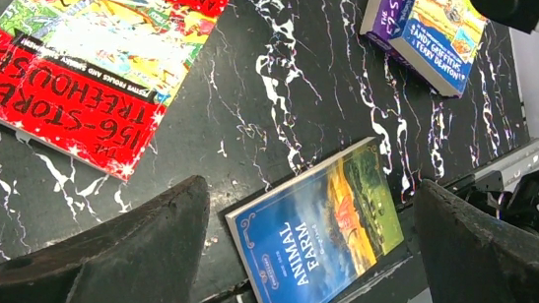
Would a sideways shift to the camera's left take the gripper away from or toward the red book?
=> Toward.
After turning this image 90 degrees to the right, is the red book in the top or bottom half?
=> Top.
